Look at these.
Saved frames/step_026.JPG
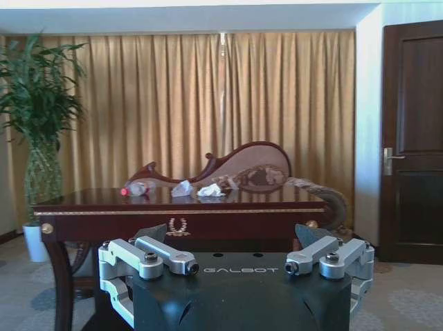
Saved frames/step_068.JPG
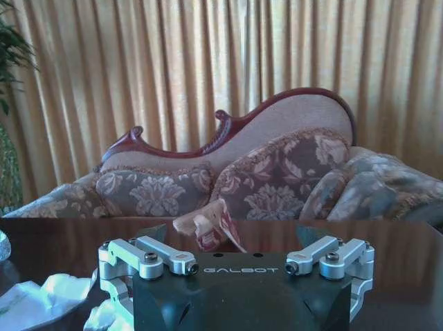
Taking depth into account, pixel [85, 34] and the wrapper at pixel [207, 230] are 7.7 feet apart.
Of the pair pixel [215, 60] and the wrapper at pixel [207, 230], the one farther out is pixel [215, 60].
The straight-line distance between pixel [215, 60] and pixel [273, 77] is 1.6 feet.
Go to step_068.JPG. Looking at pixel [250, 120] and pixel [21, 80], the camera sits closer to pixel [250, 120].
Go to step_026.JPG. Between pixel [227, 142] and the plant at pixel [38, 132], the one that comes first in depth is the plant at pixel [38, 132].
